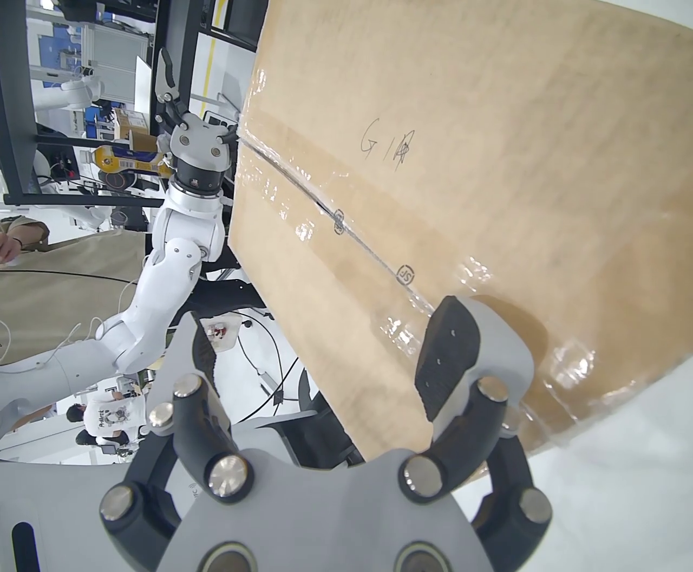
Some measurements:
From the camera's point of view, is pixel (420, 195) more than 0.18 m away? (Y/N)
N

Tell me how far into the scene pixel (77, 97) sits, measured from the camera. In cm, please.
91 cm

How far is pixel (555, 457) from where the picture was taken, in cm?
23 cm

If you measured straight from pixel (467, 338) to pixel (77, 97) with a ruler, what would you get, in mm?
1588 mm

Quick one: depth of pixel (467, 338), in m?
0.08 m

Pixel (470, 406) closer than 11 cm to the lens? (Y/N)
Y

